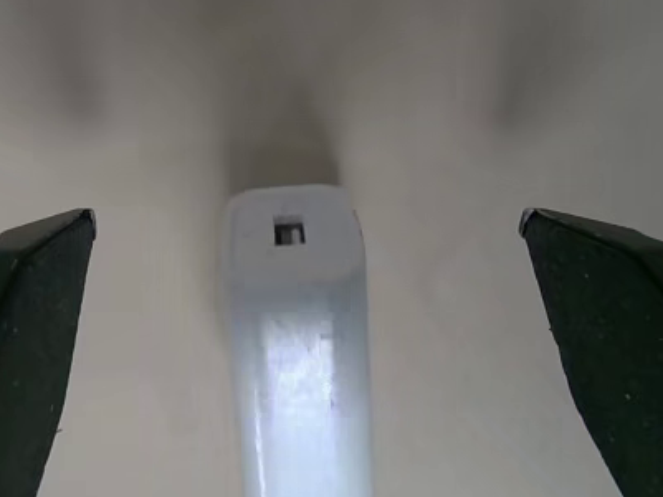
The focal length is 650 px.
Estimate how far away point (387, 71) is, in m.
0.119
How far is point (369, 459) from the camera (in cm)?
11.2
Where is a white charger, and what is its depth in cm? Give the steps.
Pixel: (291, 364)
Endpoints: (230, 357), (368, 351)
Size in pixels = sqrt((368 - 230)^2 + (357 - 351)^2) = 138 px
Actual size ≈ 2.2 cm
Distance from the camera = focal length * actual size / size in pixels = 650 * 2.2 / 138 = 10.4 cm
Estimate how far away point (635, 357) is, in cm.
7.5
